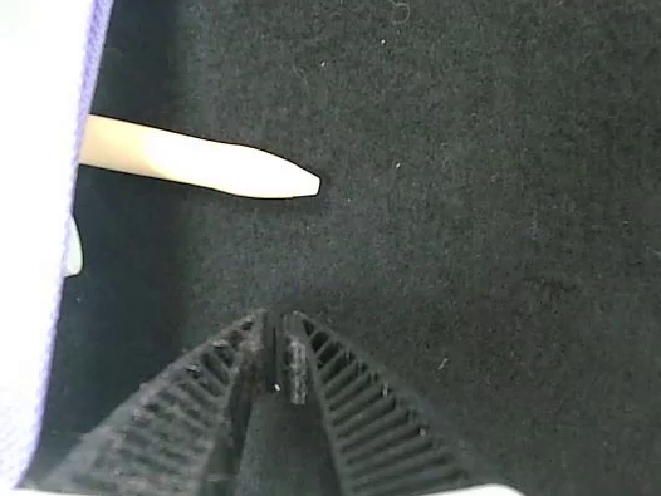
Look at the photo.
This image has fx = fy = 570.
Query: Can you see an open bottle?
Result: no
Query: Report the depth value at the cream stick at (201,166). Use millimeters.
Result: 154 mm
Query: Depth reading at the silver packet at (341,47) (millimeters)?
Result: I'd need a view that shows the silver packet, and this one doesn't.
